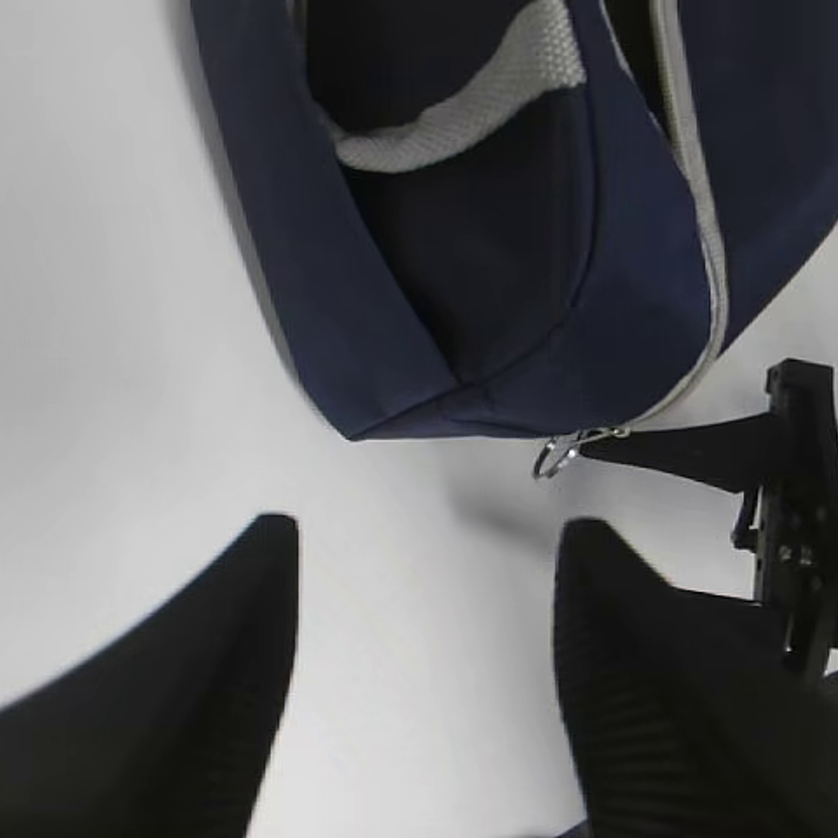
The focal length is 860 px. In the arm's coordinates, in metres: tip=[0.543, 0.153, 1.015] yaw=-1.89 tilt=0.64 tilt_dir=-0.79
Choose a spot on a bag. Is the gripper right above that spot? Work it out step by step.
Bag: pixel (521, 208)
Going straight down, the gripper lands at: (231, 578)
Offset right in the image ≈ 0.041 m
Offset up in the image ≈ 0.089 m
Image right, in the arm's axes = (cos(yaw), sin(yaw)) = (cos(-1.89), sin(-1.89)) = (-0.314, -0.949)
Image up, in the arm's axes = (-sin(yaw), cos(yaw)) = (0.949, -0.314)
Move = offset right * image right + offset up * image up = 0.041 * (-0.314, -0.949) + 0.089 * (0.949, -0.314) = (0.072, -0.067) m
New position = tip + move = (0.543, 0.153) + (0.072, -0.067) = (0.615, 0.086) m
Distance to move = sqrt(0.072^2 + (-0.067)^2) = 0.098 m
Lined up (within 0.02 m)? 0.098 >= 0.02, so no
